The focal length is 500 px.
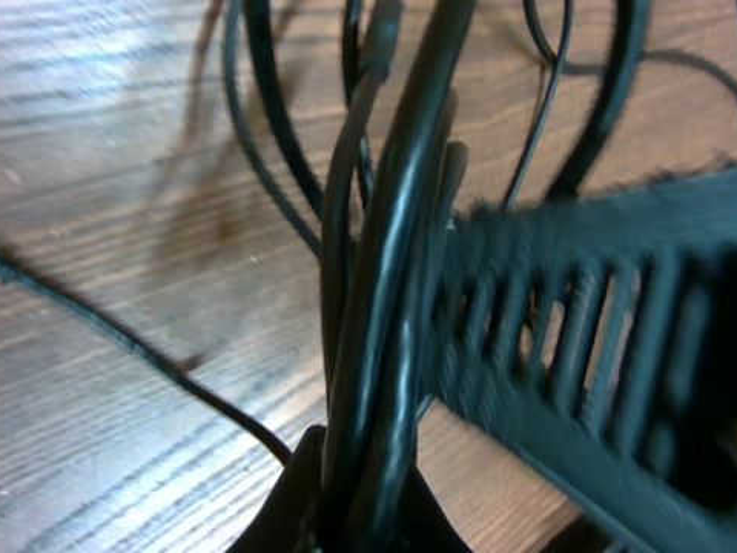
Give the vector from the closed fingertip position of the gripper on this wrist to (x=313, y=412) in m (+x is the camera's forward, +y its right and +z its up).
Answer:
(0.121, -0.022, -0.025)

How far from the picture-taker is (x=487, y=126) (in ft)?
0.784

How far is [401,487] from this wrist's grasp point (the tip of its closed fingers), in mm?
29

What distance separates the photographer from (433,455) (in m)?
0.259

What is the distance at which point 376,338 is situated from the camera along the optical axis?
0.219 ft

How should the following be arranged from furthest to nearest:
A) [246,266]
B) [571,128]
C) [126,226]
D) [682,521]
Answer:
[571,128] > [246,266] > [126,226] > [682,521]

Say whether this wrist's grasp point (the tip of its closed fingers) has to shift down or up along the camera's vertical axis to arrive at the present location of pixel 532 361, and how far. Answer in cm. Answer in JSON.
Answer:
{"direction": "up", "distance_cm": 2.2}

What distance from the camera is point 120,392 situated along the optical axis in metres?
0.173

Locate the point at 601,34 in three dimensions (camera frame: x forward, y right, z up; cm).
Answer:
(27.0, 12.6, 13.1)

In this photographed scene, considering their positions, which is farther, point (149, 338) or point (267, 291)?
point (267, 291)

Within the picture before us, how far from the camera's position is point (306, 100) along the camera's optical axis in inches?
7.48

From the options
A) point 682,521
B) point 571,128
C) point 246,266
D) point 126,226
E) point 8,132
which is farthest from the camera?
point 571,128

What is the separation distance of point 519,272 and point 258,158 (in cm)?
13.4

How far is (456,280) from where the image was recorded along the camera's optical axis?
0.266 feet

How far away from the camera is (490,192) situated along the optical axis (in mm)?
247

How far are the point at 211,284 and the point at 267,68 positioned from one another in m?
0.082

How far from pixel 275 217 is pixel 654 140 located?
25.3 centimetres

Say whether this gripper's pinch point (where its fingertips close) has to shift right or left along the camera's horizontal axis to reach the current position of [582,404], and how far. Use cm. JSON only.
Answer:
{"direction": "right", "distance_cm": 3.1}

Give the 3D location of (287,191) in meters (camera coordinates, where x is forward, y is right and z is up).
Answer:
(0.193, -0.031, 0.033)

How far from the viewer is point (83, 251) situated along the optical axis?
0.525ft

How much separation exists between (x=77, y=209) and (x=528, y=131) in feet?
0.675

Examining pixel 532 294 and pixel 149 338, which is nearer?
pixel 532 294

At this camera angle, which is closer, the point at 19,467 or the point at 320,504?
the point at 320,504

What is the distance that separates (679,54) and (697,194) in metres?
0.314

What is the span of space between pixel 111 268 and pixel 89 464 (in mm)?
70

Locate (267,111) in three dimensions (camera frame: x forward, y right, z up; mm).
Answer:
(183, -37, 61)

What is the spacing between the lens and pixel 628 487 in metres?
0.064
